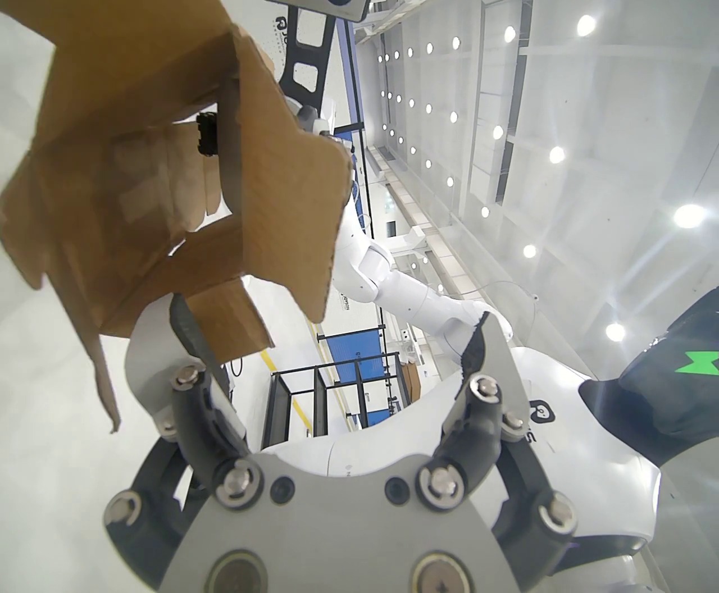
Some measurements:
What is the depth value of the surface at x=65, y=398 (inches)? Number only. 8.3
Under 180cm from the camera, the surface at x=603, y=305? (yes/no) no
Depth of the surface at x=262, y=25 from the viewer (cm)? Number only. 203.9
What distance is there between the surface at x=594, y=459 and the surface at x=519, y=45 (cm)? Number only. 530.6
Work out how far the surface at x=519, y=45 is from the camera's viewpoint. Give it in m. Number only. 3.404
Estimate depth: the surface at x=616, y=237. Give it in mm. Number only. 2978
